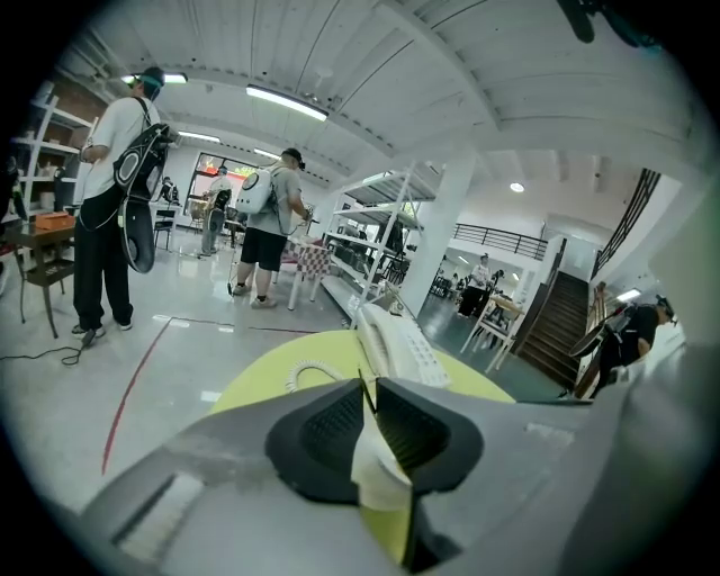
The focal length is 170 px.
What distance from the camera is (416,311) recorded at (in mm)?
1857

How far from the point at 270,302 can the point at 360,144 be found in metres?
3.010

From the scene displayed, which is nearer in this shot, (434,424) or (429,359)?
(434,424)

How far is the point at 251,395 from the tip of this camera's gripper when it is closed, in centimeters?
17.1

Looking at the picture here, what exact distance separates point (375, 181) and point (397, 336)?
215.7 centimetres

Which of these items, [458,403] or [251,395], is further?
[251,395]

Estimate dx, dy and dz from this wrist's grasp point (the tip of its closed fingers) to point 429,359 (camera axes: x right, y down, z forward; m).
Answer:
(0.127, 0.088, 0.214)

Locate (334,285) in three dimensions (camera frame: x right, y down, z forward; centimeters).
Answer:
(-46.4, -9.3, 271.2)

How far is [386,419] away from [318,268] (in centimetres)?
199.8

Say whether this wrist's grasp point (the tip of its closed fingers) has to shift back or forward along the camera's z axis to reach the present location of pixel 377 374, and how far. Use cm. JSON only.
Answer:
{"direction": "forward", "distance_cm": 16.2}

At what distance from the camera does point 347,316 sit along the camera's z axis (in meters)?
2.081

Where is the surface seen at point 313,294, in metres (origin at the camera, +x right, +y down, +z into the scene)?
(-0.658, 0.042, 2.178)

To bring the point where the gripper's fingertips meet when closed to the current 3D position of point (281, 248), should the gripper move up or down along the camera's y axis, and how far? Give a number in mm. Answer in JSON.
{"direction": "up", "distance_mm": 474}

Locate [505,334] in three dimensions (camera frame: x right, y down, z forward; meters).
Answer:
(1.242, 0.383, 1.207)

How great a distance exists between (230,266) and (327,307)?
173.4cm

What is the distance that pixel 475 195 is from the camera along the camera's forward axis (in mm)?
4557

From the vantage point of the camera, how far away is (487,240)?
4.539m

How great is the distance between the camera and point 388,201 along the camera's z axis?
2.422m

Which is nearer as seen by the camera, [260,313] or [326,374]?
[326,374]

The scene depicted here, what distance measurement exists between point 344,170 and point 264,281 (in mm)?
3537

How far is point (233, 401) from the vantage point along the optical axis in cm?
14.8

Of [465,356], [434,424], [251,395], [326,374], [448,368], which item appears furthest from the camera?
[465,356]

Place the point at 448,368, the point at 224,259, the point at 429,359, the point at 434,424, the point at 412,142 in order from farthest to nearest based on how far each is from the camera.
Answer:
the point at 224,259, the point at 412,142, the point at 448,368, the point at 429,359, the point at 434,424

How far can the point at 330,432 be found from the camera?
0.224 feet

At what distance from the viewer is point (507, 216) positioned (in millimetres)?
3933

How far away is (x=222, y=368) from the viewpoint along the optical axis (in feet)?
2.580

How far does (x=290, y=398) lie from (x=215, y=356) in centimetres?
122.6
